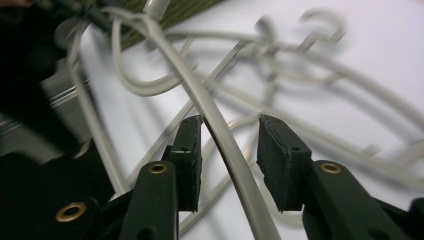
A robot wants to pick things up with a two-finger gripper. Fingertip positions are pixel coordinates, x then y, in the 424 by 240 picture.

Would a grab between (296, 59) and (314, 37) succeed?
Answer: No

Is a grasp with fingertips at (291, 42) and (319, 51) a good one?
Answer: Yes

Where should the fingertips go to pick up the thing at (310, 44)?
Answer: [[296, 40], [319, 55]]

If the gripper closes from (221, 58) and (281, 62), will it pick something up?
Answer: Yes

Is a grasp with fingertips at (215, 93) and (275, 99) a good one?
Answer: No

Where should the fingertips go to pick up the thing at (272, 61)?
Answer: [[224, 54], [285, 64]]

